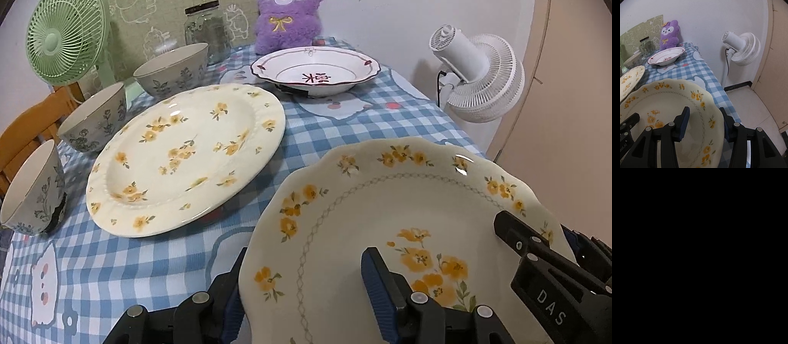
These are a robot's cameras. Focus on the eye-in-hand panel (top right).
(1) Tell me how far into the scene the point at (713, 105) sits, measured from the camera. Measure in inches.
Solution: 4.1 in.
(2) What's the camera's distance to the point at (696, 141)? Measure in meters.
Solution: 0.086 m.
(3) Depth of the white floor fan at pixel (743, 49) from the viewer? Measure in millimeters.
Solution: 461 mm.
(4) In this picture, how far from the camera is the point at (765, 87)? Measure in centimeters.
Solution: 83.8 cm.
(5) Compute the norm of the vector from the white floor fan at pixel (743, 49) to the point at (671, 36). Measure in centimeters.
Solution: 46.4 cm.
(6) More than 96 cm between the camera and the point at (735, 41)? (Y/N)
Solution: N.
